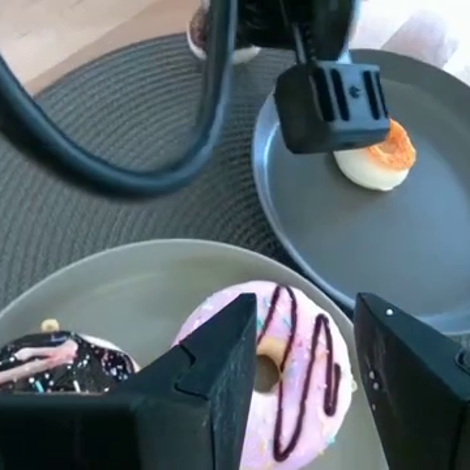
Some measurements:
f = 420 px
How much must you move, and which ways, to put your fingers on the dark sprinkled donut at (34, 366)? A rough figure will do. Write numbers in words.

Left: ten centimetres, down: five centimetres, forward: four centimetres.

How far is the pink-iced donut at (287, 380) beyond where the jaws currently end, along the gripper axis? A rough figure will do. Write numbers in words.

Six centimetres.

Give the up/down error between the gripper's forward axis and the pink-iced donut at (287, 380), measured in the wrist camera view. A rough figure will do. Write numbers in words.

Down: seven centimetres.

